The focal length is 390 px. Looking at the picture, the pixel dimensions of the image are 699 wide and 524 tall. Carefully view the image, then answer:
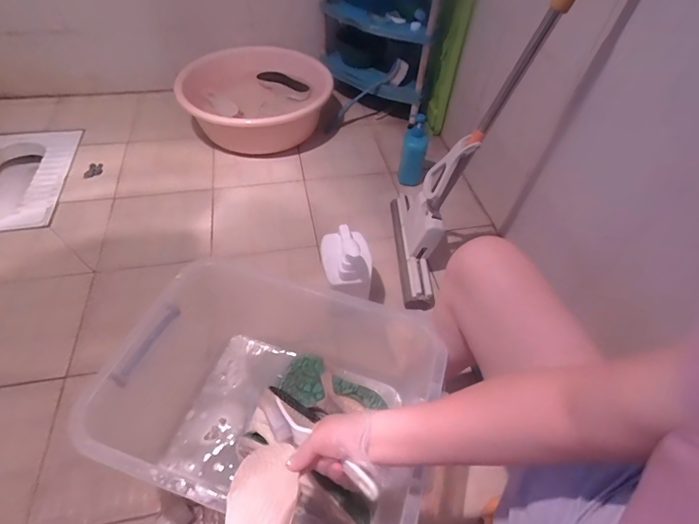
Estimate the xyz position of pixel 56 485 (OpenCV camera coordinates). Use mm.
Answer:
(-550, 421, 735)

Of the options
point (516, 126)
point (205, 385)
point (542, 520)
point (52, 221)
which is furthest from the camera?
point (52, 221)

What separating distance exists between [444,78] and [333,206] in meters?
0.550

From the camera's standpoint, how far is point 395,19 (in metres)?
1.339

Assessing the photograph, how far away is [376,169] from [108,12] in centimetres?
115.6

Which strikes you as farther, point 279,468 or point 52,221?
point 52,221

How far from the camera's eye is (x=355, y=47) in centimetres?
147.4

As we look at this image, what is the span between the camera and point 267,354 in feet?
2.759

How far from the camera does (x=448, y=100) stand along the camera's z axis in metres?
1.356

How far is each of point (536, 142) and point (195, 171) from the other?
3.407 feet

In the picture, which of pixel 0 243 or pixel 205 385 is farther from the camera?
pixel 0 243

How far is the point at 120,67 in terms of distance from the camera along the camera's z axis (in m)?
1.596

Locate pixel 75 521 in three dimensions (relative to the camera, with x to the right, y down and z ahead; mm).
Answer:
(-492, 467, 701)

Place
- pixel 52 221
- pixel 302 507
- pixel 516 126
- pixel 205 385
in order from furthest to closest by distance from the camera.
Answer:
pixel 52 221, pixel 516 126, pixel 205 385, pixel 302 507

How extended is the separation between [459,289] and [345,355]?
1.461ft

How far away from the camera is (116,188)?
1246mm

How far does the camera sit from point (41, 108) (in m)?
1.474

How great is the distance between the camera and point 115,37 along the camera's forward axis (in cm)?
150.6

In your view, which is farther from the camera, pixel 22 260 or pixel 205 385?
pixel 22 260

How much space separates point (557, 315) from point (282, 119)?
108.6 centimetres

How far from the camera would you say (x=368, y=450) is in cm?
42.2

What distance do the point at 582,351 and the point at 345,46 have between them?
1.413 metres

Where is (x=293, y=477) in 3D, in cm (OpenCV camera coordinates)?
(-6.5, 25.3, 45.9)
